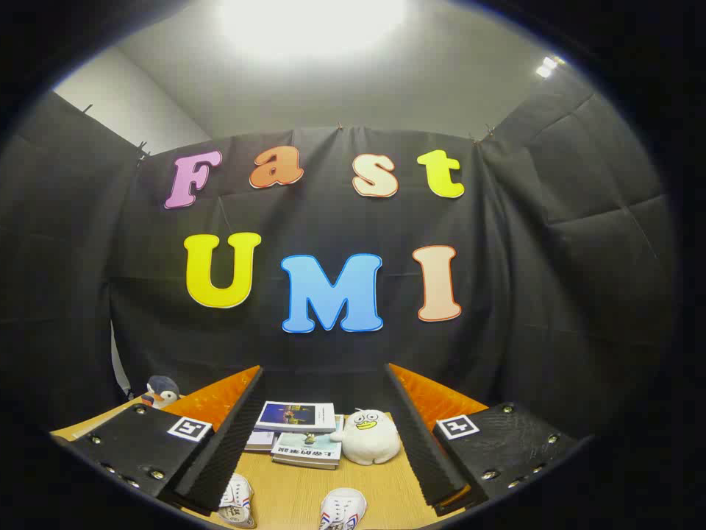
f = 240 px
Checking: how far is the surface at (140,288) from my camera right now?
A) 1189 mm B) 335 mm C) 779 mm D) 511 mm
C
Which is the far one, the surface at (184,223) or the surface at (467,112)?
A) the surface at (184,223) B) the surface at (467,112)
B
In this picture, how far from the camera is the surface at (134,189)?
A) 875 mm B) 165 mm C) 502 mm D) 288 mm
A
